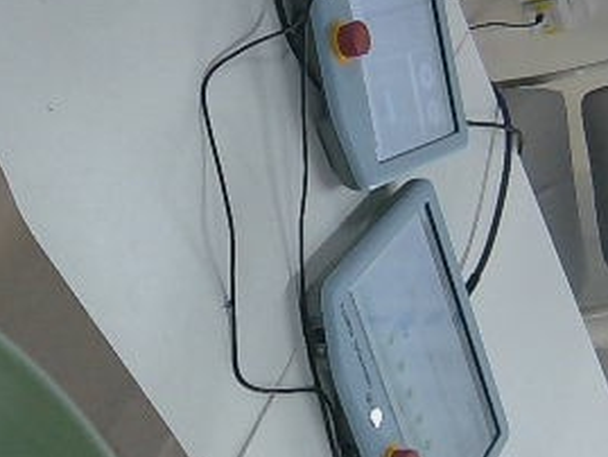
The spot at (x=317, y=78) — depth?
Close to 88.5 cm.
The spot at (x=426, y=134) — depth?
Close to 99.6 cm.
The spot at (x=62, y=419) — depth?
Close to 20.1 cm.
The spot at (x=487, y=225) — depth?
Close to 116.3 cm.
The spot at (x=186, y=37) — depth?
Close to 75.8 cm.
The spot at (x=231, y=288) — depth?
Close to 78.5 cm.
